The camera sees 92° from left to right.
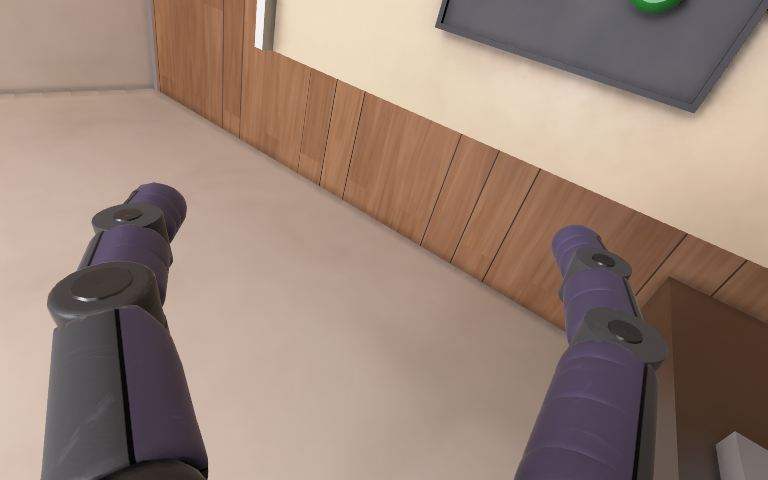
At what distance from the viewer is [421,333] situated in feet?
3.434

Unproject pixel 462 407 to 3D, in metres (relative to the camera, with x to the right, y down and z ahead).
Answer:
(0.185, 0.395, 0.884)

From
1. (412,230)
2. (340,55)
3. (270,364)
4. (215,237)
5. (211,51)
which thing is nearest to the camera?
(340,55)

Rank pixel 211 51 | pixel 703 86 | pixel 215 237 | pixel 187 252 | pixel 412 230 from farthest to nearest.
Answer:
pixel 211 51
pixel 412 230
pixel 215 237
pixel 187 252
pixel 703 86

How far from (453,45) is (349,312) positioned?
32.85 inches

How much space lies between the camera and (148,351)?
2.69 inches

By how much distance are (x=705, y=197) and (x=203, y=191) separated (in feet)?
4.624

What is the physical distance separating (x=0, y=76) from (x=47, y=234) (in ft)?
3.577

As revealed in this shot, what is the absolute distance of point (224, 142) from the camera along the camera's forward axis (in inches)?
67.74

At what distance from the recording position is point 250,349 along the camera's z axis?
34.27 inches

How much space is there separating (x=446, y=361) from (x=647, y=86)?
0.855m

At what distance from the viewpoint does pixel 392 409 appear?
83.5 centimetres

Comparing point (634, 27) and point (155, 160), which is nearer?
point (634, 27)

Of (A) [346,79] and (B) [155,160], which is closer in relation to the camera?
(A) [346,79]

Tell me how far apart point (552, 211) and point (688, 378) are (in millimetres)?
546

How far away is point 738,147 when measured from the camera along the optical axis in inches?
9.20

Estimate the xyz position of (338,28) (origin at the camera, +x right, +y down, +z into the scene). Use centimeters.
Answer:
(-4.4, -20.4, 36.2)

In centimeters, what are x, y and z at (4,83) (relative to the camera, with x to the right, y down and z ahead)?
(-158.3, -65.3, 156.5)

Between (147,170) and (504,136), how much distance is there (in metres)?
1.447

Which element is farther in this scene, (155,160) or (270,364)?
(155,160)

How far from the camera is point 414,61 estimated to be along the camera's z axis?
33.1 centimetres

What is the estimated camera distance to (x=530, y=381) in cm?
100.2

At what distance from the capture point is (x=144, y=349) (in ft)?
0.223
